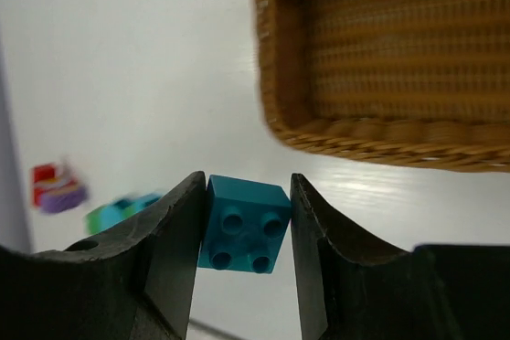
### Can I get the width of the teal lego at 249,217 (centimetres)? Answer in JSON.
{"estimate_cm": 2.9}

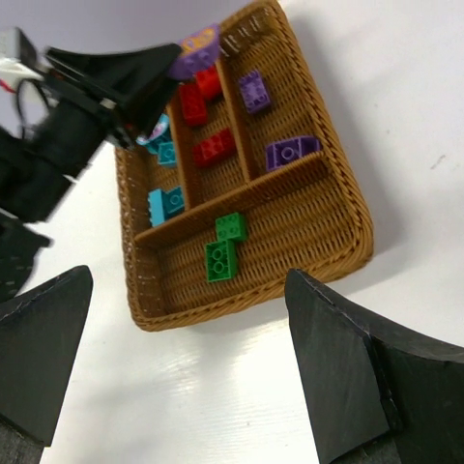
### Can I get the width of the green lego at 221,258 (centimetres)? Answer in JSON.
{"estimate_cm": 3.8}

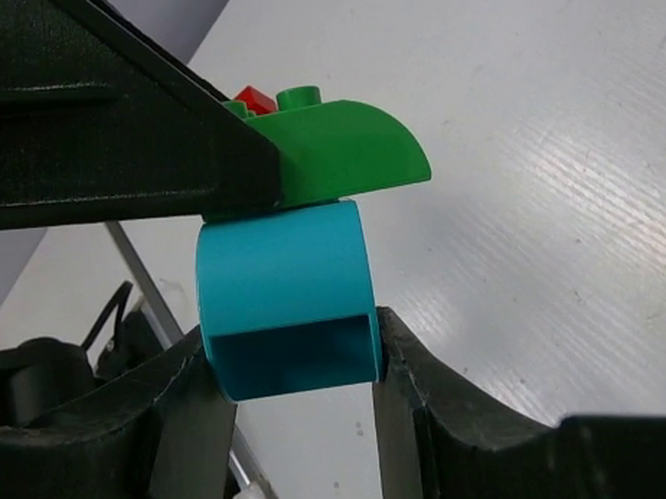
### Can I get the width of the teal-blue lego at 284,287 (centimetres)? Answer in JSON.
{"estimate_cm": 3.3}

